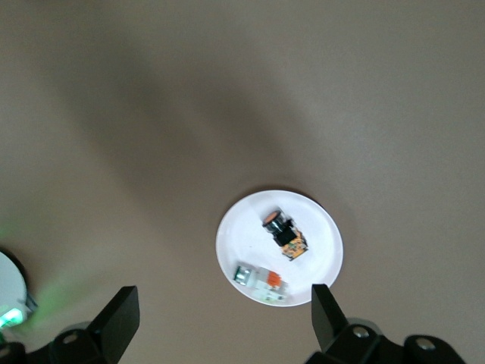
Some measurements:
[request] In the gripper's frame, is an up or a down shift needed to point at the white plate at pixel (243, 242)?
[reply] down
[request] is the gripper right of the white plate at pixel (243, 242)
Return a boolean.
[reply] false
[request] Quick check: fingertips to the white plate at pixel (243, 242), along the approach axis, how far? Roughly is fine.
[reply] 28 centimetres
